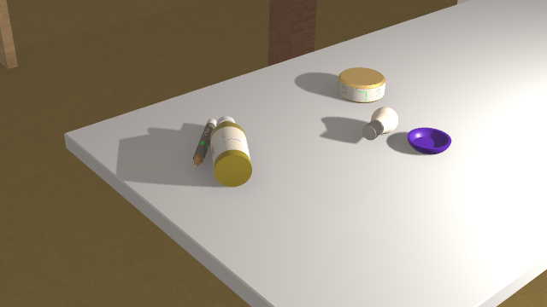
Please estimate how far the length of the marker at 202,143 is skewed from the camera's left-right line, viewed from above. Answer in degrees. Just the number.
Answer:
84
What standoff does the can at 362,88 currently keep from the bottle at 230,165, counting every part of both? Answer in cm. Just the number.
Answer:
23.8
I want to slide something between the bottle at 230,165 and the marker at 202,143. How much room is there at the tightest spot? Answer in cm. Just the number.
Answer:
0.9
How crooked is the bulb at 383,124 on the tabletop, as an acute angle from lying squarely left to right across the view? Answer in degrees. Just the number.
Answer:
55
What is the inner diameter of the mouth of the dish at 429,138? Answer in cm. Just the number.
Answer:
6.1
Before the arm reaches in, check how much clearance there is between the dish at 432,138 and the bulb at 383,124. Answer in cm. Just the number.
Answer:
2.4
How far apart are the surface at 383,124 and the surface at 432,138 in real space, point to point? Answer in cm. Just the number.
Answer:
8.7
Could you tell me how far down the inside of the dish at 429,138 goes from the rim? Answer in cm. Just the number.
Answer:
1.2
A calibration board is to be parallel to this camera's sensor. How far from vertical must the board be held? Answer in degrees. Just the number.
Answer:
31
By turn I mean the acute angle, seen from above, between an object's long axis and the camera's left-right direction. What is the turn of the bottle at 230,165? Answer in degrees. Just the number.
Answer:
82
